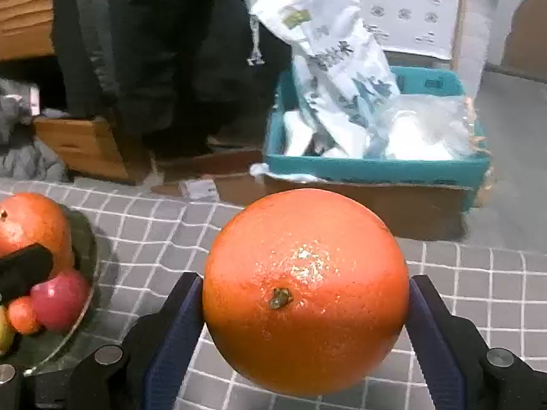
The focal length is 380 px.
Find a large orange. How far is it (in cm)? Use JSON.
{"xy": [308, 280], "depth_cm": 9.6}
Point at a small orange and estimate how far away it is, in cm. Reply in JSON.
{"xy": [22, 316], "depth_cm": 31.7}
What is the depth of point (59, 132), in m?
0.918
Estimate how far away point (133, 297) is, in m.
0.360
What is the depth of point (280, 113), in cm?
66.5
